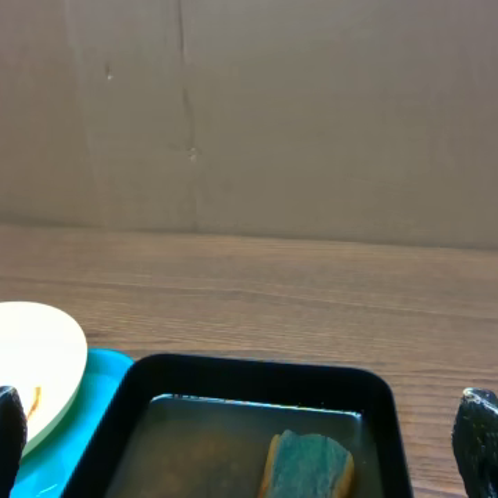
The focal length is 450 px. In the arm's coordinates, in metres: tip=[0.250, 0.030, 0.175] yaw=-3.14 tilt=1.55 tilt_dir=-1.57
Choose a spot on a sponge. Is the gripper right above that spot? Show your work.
Sponge: pixel (310, 464)
Spot straight below the gripper: below the picture
Gap right in the picture ≈ 0.039 m
Gap up in the picture ≈ 0.109 m
Picture right, in the arm's axes = (cos(yaw), sin(yaw)) = (cos(-3.14), sin(-3.14)) = (-1.000, -0.002)
Picture up, in the arm's axes = (-sin(yaw), cos(yaw)) = (0.002, -1.000)
Move = gap right · picture right + gap up · picture up = 0.039 · (-1.000, -0.002) + 0.109 · (0.002, -1.000) = (-0.039, -0.109) m
Target = tip + move = (0.250, 0.030) + (-0.039, -0.109) = (0.211, -0.079) m
Length of the move = √((-0.039)² + (-0.109)²) = 0.116 m
Lined up (within 0.02 m)? 0.116 ≥ 0.02, so no
